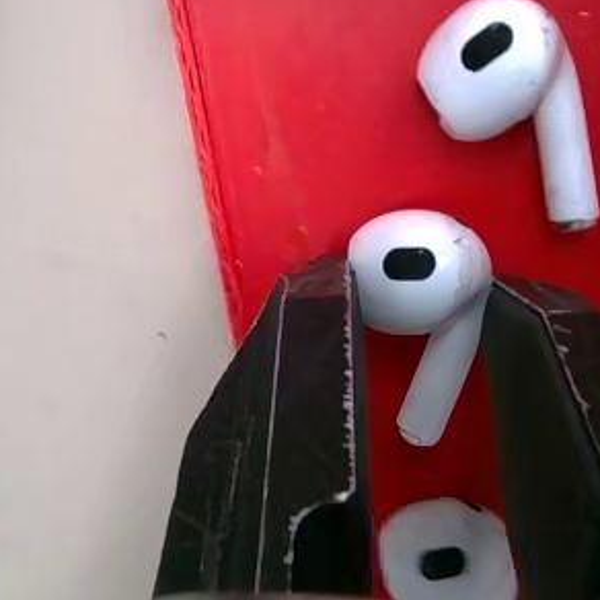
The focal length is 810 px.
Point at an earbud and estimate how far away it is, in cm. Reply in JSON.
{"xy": [494, 64], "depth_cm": 9.2}
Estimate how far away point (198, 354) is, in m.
0.113
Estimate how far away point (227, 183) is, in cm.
10.7
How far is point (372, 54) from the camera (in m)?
0.104
